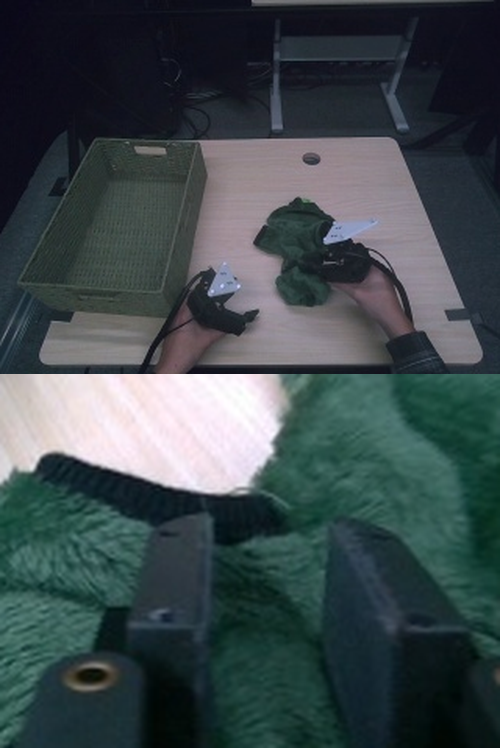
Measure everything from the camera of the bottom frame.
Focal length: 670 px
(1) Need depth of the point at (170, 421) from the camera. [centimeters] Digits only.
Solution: 18.8
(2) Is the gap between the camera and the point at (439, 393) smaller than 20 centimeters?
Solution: yes
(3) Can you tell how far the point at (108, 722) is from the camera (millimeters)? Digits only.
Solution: 60
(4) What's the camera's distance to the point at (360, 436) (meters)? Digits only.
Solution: 0.134
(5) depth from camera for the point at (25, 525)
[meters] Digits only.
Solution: 0.108
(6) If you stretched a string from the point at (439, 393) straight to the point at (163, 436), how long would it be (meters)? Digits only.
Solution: 0.079
